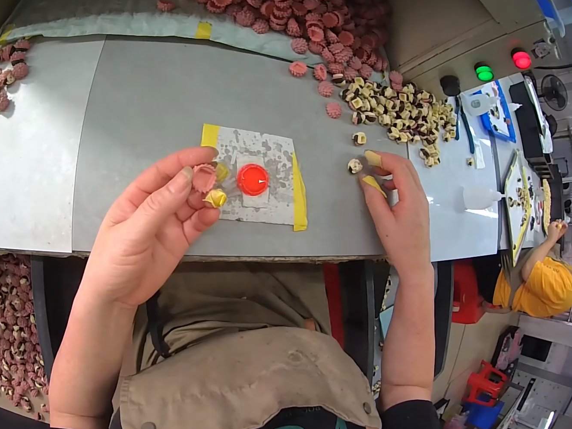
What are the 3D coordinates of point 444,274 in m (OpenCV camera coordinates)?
(0.529, 0.181, 0.743)

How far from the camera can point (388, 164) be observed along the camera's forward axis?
27.4 centimetres

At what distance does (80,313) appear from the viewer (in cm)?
15.5

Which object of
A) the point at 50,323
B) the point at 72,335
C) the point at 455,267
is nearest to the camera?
the point at 72,335

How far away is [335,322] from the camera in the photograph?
0.68 metres

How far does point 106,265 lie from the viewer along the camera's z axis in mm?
149

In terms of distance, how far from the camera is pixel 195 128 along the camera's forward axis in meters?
0.23

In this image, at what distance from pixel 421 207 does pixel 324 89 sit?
0.558 ft

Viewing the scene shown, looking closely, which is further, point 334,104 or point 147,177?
point 334,104

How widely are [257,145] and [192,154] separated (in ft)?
0.32

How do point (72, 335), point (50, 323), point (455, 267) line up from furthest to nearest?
point (455, 267) → point (50, 323) → point (72, 335)

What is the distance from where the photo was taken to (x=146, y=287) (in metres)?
0.18

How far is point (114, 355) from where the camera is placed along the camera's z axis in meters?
0.18

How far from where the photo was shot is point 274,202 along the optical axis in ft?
0.86

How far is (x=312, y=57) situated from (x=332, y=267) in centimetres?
50.8

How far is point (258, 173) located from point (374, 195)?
129mm

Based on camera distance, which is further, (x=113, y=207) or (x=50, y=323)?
(x=50, y=323)

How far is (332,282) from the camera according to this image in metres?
0.67

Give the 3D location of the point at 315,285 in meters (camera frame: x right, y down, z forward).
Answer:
(0.051, 0.118, 0.436)

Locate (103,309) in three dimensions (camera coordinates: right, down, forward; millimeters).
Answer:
(-139, 74, 160)

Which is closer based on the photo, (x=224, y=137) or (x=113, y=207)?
(x=113, y=207)

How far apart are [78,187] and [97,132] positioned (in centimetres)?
5.6

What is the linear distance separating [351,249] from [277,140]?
15.0cm
